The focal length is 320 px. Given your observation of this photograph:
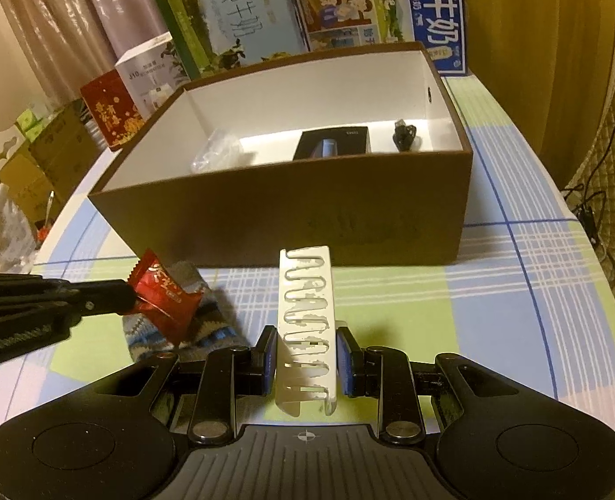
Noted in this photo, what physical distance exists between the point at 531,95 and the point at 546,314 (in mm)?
646

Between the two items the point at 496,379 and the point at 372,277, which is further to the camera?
the point at 372,277

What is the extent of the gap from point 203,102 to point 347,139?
245 mm

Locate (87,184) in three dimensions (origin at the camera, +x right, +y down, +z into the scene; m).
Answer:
(-0.456, -0.139, 0.565)

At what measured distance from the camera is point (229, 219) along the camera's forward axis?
0.890 feet

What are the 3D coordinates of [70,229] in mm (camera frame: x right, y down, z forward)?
(-422, -39, 476)

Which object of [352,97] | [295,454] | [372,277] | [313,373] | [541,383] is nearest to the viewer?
[295,454]

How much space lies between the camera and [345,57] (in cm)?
36.4

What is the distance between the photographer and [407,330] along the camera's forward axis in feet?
0.812

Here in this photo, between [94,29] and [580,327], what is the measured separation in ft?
6.211

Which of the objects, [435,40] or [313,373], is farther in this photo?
[435,40]

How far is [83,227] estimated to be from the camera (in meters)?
0.466

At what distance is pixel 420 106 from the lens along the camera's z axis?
0.399 metres

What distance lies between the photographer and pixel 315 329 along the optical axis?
13.9 centimetres

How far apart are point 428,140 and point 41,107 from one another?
1.560 meters

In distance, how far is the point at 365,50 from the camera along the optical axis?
0.353 m

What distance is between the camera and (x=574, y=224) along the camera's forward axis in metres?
0.262

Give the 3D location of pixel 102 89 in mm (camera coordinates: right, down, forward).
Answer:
(-413, -327, 513)

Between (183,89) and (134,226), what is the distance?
9.75 inches

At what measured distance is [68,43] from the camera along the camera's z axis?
1.140 metres

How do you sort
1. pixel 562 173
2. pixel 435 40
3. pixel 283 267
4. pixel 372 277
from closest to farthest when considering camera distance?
1. pixel 283 267
2. pixel 372 277
3. pixel 435 40
4. pixel 562 173

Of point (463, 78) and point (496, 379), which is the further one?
point (463, 78)

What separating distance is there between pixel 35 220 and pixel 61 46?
40.44 inches
